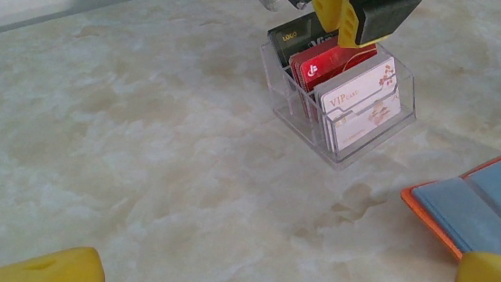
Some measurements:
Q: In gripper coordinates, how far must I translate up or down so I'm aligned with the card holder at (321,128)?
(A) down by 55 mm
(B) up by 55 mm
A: A
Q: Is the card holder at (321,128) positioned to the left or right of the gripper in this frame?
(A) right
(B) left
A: A
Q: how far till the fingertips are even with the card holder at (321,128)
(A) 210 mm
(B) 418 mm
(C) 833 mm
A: A
